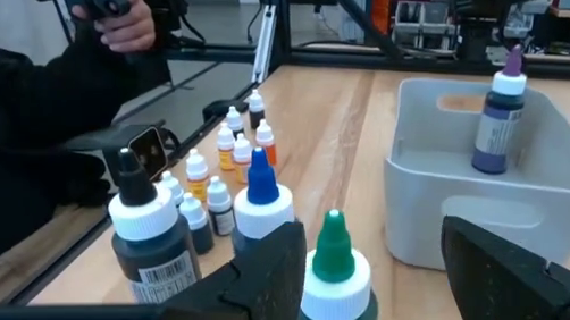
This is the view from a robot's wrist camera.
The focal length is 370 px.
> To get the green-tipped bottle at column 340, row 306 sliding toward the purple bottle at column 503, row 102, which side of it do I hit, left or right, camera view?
left
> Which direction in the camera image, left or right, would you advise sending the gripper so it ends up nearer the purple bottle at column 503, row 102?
right
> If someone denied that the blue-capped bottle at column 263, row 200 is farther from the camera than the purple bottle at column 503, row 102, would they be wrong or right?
right
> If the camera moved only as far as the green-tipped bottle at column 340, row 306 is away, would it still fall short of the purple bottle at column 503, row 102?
yes
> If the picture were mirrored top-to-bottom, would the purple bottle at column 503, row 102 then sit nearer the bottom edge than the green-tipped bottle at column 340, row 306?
yes
